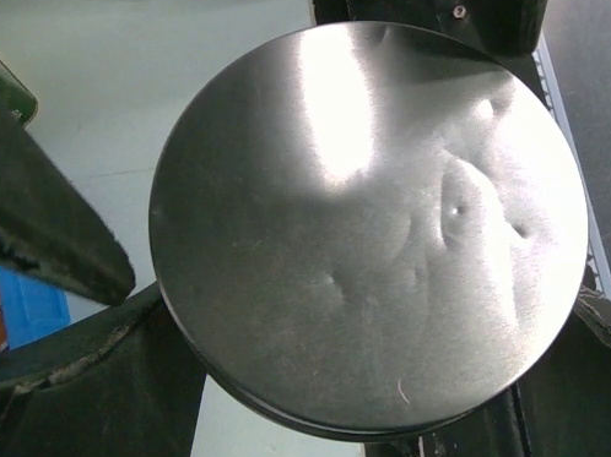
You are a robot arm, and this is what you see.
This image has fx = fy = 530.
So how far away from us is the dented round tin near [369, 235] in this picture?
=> 9.4 cm.
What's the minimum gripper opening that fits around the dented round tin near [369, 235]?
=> 7.9 cm.
